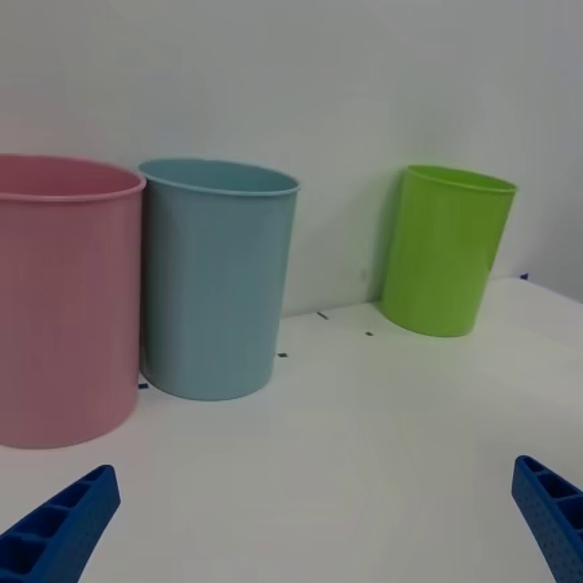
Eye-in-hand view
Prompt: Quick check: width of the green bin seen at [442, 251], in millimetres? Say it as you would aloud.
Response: One hundred fifty-five millimetres

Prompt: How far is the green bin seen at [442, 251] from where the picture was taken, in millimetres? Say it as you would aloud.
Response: Seven hundred thirty-six millimetres

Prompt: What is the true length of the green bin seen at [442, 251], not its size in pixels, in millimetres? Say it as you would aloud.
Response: Two hundred fifty-nine millimetres

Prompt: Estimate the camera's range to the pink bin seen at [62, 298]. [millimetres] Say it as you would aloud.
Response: Four hundred seven millimetres

